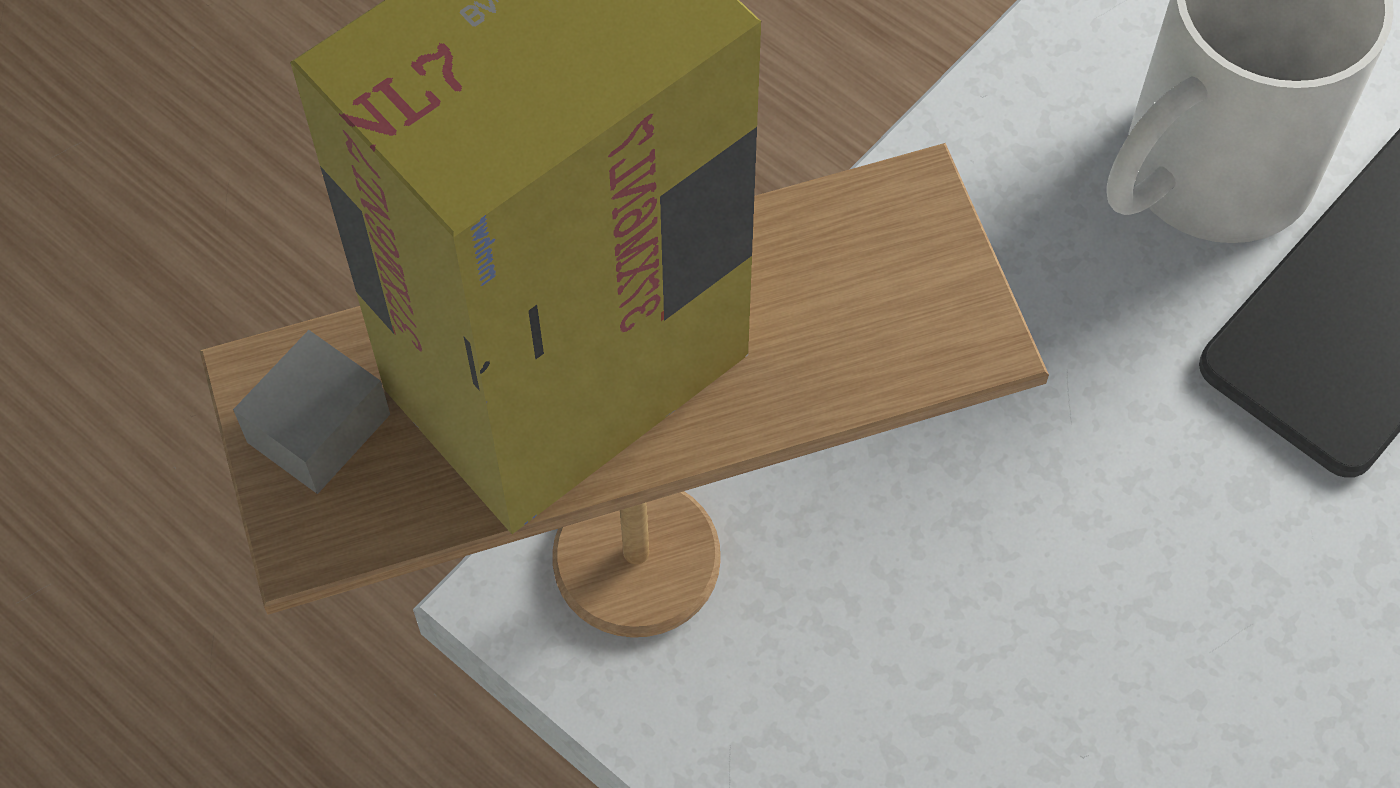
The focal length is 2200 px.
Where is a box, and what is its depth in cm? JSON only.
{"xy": [542, 219], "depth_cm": 52.3}
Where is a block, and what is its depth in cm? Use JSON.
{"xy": [312, 411], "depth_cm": 64.7}
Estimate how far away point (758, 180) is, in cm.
189.4
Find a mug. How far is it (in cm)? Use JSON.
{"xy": [1241, 121], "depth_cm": 81.2}
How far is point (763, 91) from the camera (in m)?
1.936
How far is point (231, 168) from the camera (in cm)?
190.1
